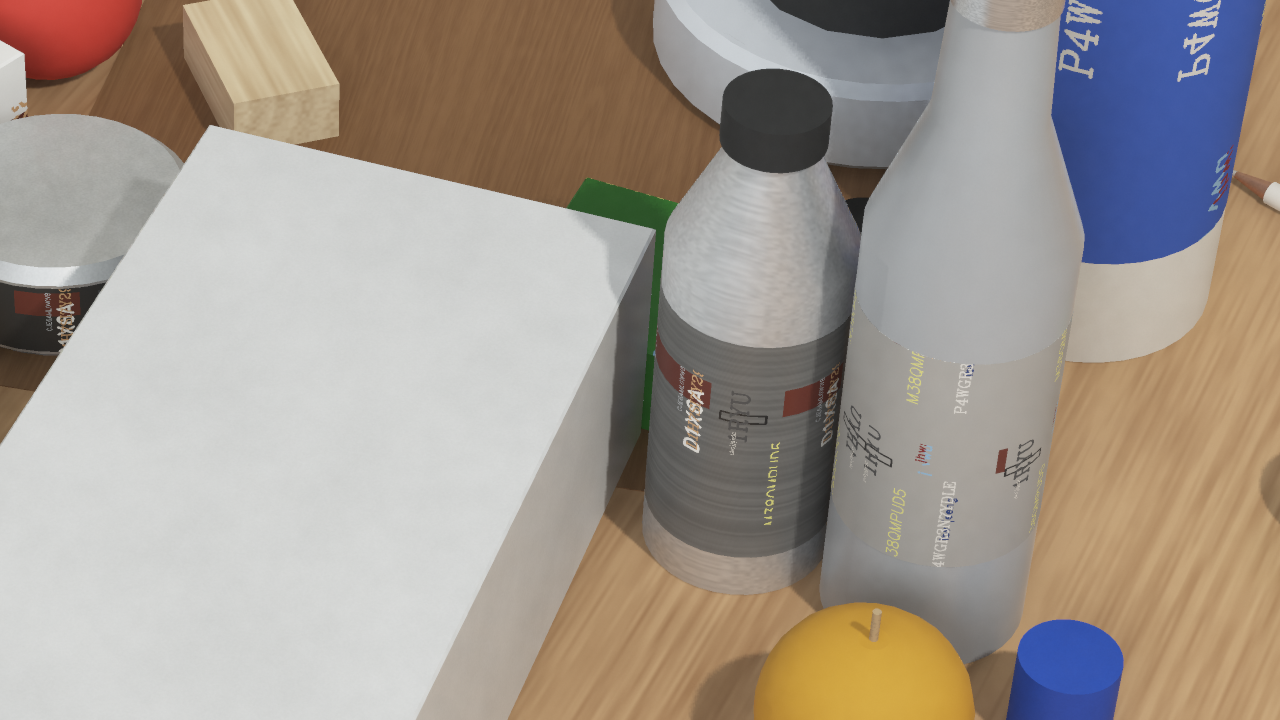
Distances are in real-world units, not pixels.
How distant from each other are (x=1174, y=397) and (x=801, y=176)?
209mm

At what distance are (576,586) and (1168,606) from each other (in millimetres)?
174

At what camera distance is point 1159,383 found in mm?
1235

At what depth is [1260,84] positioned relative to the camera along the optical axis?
135.9 centimetres

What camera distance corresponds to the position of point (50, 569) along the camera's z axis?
1027mm

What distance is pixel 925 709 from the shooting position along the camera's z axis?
3.458 feet

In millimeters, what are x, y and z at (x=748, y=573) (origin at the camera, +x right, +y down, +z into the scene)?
(32, 62, 1146)

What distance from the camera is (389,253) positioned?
1.133 meters

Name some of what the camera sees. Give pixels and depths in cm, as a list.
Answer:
- block [261,69]: 129.6 cm

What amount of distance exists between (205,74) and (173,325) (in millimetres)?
224

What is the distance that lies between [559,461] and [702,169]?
23.4 cm

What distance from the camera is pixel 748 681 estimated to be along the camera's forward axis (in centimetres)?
112.5

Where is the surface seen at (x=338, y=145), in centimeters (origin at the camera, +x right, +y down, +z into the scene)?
(-10.0, -7.1, 130.3)

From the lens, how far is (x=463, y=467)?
3.497 ft

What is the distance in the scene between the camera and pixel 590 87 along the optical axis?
1.335 metres

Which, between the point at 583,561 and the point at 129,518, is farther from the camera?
the point at 583,561

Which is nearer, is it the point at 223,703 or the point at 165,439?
the point at 223,703

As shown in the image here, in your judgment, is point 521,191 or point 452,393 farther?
point 521,191
